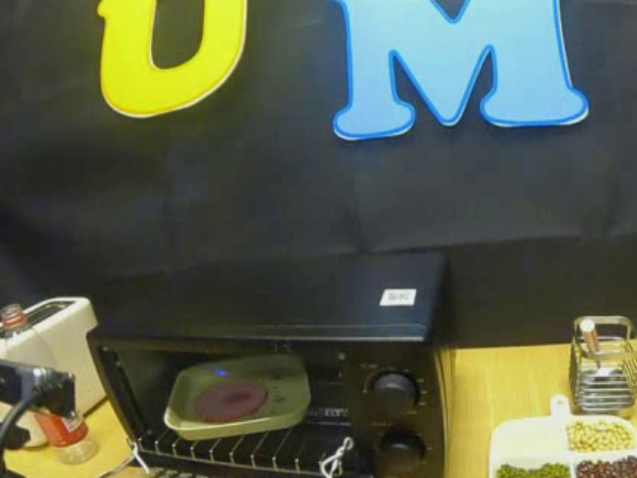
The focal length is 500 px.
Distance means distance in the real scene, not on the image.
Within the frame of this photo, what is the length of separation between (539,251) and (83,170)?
74.6 centimetres

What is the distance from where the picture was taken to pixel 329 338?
1.203 feet

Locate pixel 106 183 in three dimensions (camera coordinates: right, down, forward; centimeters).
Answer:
(-36.2, -11.2, 76.6)

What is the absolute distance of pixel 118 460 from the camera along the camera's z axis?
1.663 ft

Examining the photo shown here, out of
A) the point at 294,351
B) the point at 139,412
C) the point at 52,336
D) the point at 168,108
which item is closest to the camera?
the point at 294,351

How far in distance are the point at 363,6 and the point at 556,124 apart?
0.32m

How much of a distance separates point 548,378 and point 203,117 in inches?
25.33

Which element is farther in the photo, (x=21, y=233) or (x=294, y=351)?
(x=21, y=233)

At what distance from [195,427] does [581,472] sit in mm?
380

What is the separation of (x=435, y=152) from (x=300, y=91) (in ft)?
0.69

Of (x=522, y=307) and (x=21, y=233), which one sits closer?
(x=522, y=307)

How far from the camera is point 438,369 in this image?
0.35 meters

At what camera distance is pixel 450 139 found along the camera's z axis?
24.10 inches

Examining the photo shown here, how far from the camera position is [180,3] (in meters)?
0.68

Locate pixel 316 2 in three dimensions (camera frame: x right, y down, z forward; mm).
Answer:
(-22, -382, 619)

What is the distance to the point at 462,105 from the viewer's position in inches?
23.33

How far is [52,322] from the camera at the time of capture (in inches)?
22.57

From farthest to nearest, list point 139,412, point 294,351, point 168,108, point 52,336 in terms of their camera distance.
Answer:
point 168,108 > point 52,336 > point 139,412 > point 294,351

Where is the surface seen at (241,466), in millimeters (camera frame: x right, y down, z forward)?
(-84, 237, 408)

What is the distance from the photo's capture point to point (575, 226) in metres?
0.59

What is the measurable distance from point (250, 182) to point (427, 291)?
363 mm

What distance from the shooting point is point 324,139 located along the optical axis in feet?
2.16

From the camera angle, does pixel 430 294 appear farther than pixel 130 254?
No
